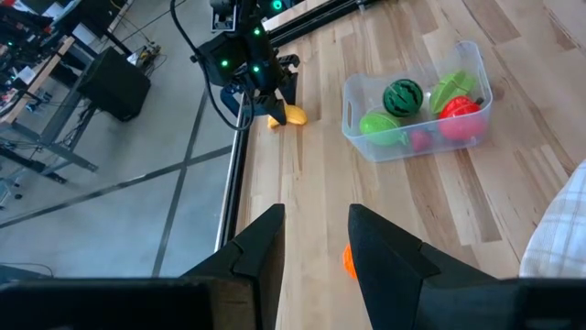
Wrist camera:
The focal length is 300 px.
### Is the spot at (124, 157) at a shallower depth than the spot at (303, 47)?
Nope.

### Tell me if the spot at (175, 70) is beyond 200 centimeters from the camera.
Yep.

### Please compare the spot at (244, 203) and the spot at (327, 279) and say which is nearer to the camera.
The spot at (327, 279).

